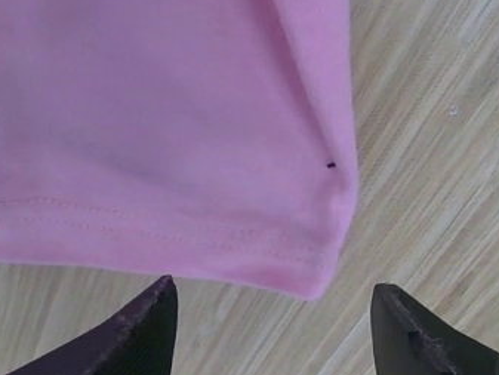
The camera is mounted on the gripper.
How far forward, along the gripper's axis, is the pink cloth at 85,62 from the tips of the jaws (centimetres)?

4.7 centimetres.

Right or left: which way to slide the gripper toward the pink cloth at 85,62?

Left.

